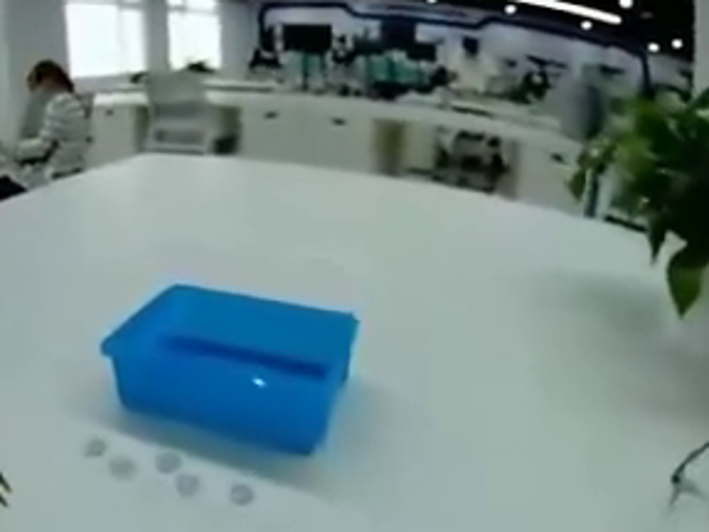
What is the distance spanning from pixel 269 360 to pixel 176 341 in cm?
8.6

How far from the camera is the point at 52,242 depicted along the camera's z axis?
2.102 feet

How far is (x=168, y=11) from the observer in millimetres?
5420

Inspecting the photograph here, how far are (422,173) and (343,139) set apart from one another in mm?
1960

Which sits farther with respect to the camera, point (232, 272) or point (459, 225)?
point (459, 225)

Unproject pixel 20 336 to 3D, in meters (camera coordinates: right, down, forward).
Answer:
(-0.309, 0.063, 0.412)

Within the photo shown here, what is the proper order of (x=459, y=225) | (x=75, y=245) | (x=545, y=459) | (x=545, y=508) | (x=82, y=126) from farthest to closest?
(x=82, y=126) > (x=459, y=225) > (x=75, y=245) > (x=545, y=459) > (x=545, y=508)

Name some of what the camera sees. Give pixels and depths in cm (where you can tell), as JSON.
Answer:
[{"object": "container", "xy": [230, 360]}, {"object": "washers", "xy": [171, 471], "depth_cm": 29.6}]

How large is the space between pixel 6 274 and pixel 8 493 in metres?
0.38

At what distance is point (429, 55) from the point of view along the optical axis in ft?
17.63

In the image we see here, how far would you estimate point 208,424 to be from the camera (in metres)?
0.34

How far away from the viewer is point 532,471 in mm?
341

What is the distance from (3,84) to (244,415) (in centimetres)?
426.8

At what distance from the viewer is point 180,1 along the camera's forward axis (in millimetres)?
5386

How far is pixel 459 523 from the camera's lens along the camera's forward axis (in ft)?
0.95

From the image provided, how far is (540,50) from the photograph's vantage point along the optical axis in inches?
203.38

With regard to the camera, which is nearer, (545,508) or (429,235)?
(545,508)

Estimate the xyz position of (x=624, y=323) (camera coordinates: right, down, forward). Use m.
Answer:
(0.347, 0.060, 0.594)
